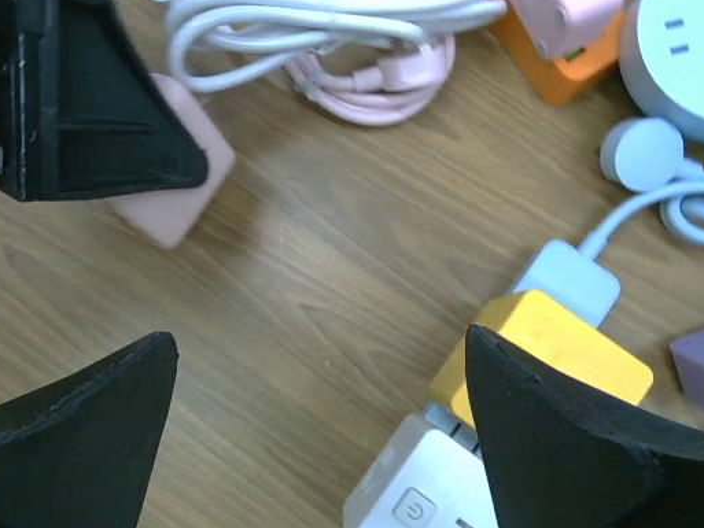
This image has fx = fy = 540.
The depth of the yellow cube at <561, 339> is 20.8 cm.
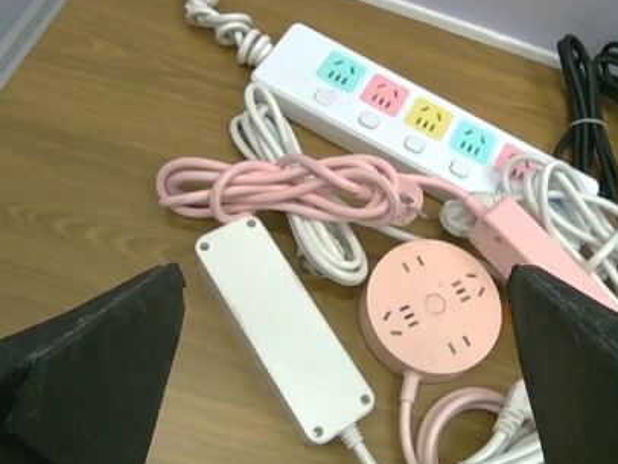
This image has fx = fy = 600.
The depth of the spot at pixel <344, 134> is 47.7 cm.
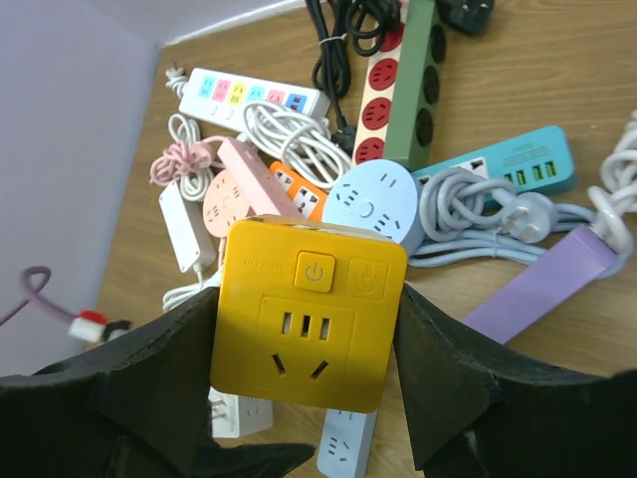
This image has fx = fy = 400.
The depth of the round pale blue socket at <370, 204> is 35.3 cm.
